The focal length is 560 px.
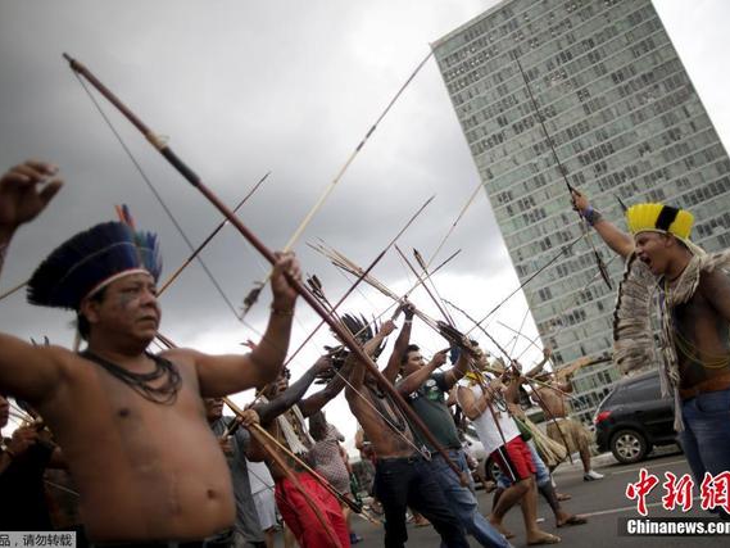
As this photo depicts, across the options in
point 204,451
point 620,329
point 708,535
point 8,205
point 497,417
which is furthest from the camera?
point 497,417

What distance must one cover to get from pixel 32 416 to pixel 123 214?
296 centimetres

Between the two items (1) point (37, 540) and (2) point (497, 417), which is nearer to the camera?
(1) point (37, 540)

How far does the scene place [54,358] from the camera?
5.97 ft

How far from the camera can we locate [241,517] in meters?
4.43

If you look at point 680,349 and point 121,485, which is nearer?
point 121,485

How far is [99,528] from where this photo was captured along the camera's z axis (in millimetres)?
1750

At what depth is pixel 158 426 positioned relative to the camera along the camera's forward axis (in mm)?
1935

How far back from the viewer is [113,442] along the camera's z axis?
1827 millimetres

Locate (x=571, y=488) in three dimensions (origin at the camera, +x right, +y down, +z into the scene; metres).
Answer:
(3.42, 3.55, 9.28)

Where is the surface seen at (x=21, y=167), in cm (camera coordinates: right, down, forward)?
(-97, -30, 159)

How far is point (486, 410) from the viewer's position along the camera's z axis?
6.62 meters

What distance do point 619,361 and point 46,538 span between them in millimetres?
3697

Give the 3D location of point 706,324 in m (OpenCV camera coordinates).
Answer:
(1.88, 0.28, 3.09)

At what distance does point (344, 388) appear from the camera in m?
5.02

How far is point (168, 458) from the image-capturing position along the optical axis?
1.88 meters

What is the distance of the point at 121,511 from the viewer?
175 cm

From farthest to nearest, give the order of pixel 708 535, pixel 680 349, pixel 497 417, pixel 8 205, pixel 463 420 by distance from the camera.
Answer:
pixel 463 420, pixel 497 417, pixel 708 535, pixel 680 349, pixel 8 205

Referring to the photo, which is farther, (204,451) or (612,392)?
(612,392)

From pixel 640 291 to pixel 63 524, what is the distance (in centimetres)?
492

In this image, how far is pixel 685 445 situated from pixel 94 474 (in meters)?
3.09

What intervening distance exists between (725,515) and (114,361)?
10.3ft

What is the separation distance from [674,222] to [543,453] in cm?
640
